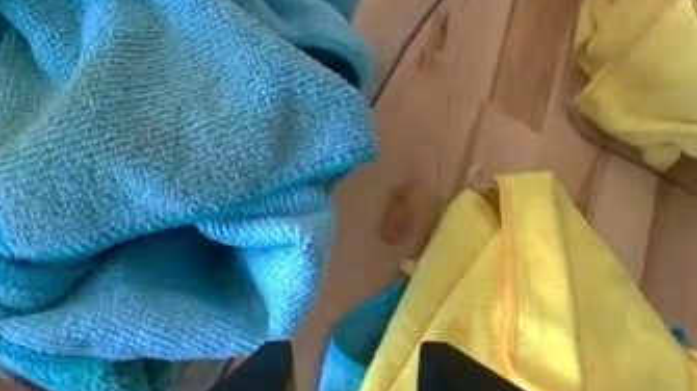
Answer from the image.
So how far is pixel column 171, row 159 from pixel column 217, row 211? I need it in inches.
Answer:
About 0.8 inches apart.
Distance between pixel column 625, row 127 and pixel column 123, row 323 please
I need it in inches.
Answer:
Somewhere around 13.1 inches.
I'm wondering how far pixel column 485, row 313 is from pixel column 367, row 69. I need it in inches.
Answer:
About 5.2 inches, straight-line.
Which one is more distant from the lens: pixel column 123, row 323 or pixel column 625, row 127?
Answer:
pixel column 625, row 127
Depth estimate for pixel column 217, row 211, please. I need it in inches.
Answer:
Roughly 7.5 inches.
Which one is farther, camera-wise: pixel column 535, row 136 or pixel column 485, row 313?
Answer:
The more distant is pixel column 535, row 136.
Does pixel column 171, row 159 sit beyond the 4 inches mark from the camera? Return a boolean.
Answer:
true
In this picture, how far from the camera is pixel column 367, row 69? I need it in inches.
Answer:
Roughly 10.1 inches.
